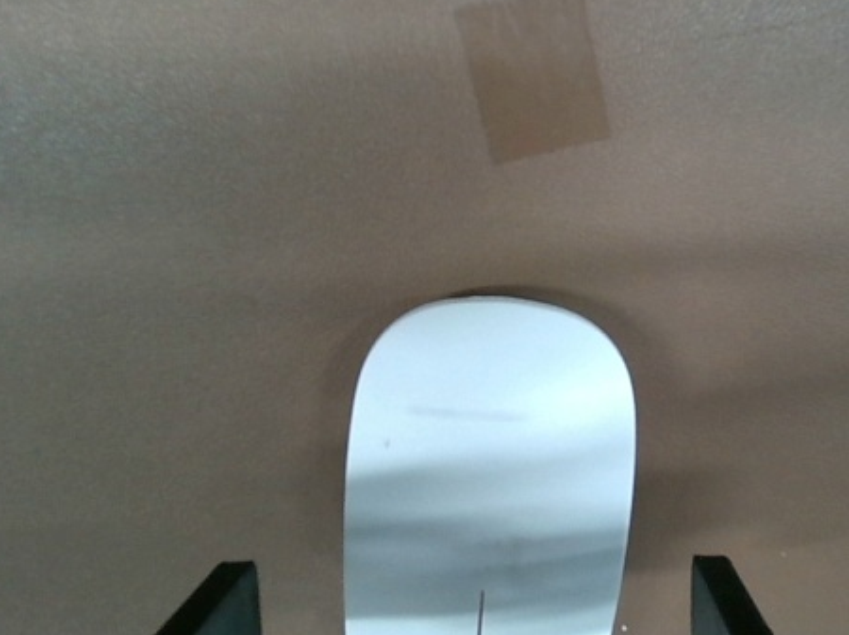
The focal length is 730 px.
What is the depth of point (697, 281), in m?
0.155
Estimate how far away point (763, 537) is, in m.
0.176
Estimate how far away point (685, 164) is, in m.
0.148
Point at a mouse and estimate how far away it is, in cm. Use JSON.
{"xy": [491, 438], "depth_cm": 15.0}
